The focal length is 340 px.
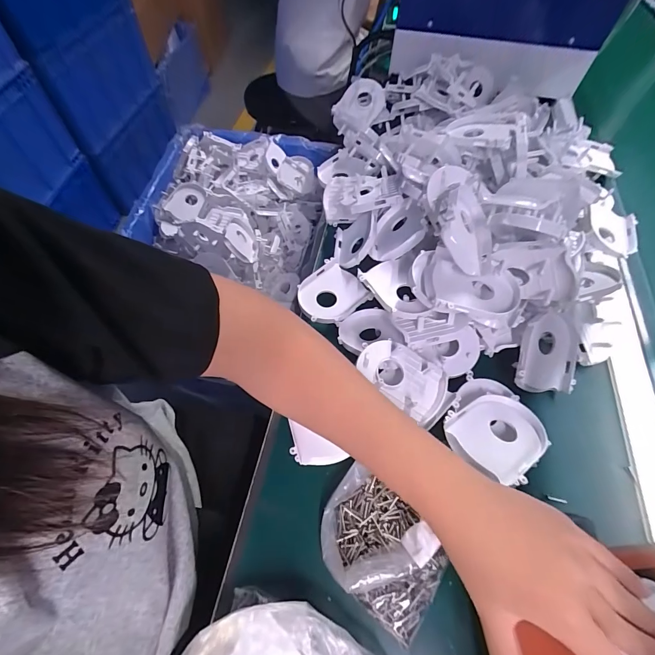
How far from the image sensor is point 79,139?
102.8 cm

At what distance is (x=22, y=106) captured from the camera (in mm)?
921

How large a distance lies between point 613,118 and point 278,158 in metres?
1.024

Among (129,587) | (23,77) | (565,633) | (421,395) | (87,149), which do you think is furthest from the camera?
(87,149)

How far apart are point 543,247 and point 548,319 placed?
3.42 inches

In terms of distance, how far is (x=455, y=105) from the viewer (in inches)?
19.24

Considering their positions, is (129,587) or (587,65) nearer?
(129,587)

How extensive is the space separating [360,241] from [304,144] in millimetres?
472

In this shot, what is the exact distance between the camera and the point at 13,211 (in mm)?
162

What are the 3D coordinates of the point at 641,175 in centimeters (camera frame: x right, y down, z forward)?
(112.0, -54.4, 121.9)

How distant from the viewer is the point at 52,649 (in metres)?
0.190

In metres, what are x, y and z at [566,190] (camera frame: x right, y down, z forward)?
(0.239, -0.137, 0.340)

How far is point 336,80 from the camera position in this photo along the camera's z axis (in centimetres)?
87.2

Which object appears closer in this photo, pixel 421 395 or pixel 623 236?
pixel 421 395

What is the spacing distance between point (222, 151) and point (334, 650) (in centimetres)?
78.6

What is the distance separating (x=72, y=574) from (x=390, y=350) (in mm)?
267

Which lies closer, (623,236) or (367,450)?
(367,450)

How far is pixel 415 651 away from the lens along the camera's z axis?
0.856 ft

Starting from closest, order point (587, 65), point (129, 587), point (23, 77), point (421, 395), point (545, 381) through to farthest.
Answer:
point (129, 587) → point (421, 395) → point (545, 381) → point (587, 65) → point (23, 77)

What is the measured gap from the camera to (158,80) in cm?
138.4

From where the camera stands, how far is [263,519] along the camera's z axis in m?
0.300

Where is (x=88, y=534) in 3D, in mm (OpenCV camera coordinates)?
(-137, 119, 196)

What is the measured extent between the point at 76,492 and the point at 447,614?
0.929 ft
